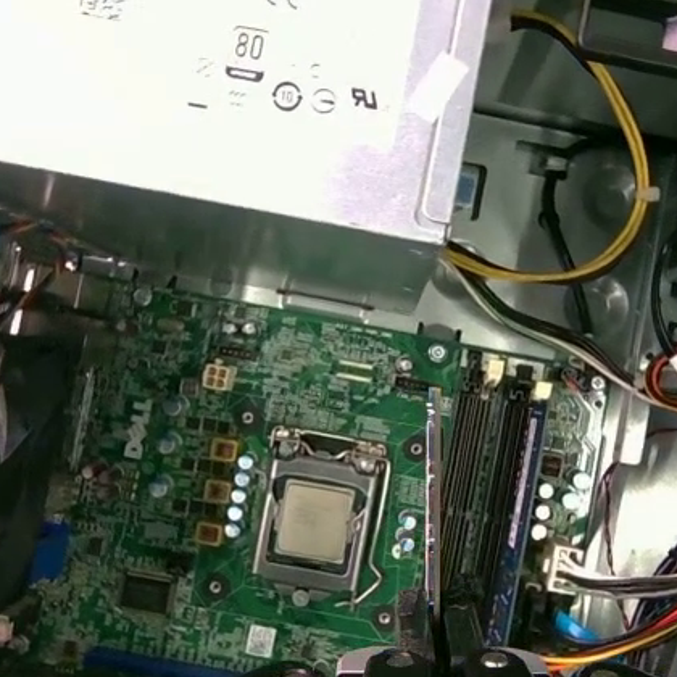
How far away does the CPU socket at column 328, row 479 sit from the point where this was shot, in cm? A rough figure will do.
Close to 28 cm.
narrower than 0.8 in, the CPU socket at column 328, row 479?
No.
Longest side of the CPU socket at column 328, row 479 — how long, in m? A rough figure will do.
It's about 0.07 m long.
